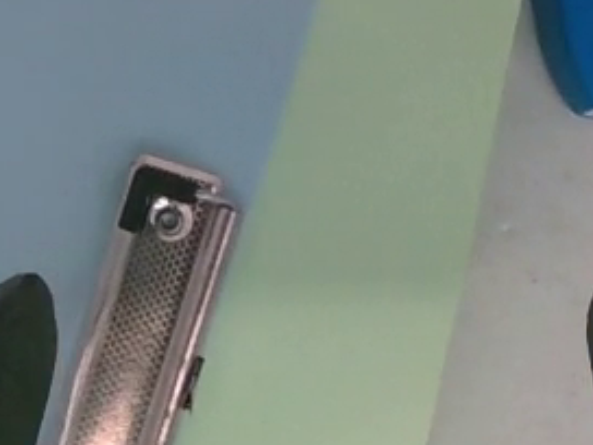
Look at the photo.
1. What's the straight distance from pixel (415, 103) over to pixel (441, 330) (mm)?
57
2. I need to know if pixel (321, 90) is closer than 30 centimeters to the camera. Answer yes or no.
yes
